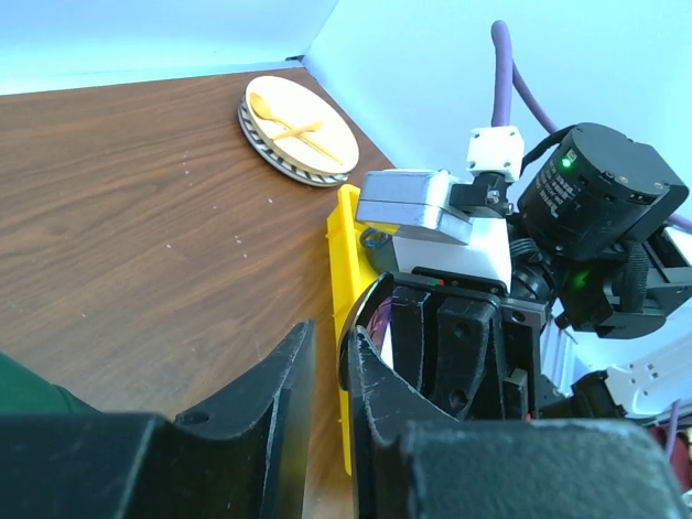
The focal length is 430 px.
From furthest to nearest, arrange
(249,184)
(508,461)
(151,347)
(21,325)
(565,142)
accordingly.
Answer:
1. (249,184)
2. (151,347)
3. (21,325)
4. (565,142)
5. (508,461)

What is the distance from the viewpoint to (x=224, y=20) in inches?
25.02

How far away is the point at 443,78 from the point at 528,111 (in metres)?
0.17

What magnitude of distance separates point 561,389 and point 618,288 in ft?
1.86

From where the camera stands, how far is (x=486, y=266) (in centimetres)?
19.4

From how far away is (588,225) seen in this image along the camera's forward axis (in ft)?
0.73

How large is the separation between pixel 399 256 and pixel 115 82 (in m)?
0.49

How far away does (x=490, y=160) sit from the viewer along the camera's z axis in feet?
0.58

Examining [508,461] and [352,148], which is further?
[352,148]

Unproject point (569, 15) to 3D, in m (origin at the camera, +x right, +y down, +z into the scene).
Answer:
(0.356, -0.388, 0.672)

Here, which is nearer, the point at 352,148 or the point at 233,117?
the point at 233,117

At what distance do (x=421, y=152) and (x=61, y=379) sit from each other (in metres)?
0.73

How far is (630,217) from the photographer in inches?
8.48

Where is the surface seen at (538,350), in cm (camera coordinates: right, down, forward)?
(9.3, 4.4, 20.4)

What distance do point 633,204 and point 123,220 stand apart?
0.43m

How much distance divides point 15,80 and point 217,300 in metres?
0.31

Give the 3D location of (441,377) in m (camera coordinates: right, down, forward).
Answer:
(0.044, 0.055, 0.198)

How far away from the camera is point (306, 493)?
0.39 metres

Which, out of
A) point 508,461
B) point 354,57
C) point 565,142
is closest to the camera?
point 508,461

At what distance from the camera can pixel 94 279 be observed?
383 millimetres

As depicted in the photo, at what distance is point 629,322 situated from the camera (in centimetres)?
26.8

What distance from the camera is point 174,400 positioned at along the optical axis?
365 millimetres

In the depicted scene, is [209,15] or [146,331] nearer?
[146,331]
